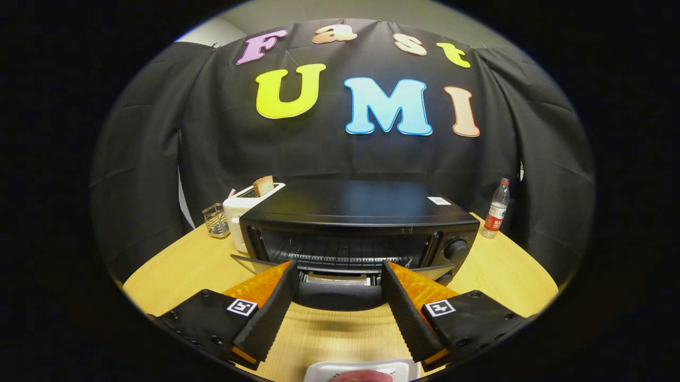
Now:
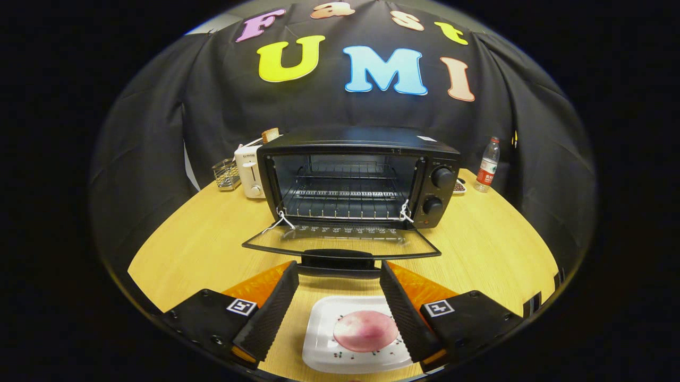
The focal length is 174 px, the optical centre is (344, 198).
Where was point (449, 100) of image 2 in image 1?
[454, 137]
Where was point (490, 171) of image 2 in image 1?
[499, 216]
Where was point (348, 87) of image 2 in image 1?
[349, 128]
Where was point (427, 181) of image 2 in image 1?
[439, 255]
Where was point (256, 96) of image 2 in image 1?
[253, 132]
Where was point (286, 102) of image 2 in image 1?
[283, 143]
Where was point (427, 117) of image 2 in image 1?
[431, 160]
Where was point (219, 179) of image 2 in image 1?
[210, 223]
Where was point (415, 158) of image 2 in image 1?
[427, 233]
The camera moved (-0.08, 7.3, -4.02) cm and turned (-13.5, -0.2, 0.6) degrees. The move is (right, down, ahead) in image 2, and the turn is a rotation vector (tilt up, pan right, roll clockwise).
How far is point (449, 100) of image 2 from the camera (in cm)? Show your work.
Same point in image 1: (454, 137)
Lens distortion: too large to triangulate
Depth by eye: about 56.6 cm
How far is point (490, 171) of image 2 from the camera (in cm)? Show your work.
Same point in image 1: (499, 216)
Lens distortion: too large to triangulate
Depth by eye: about 41.2 cm
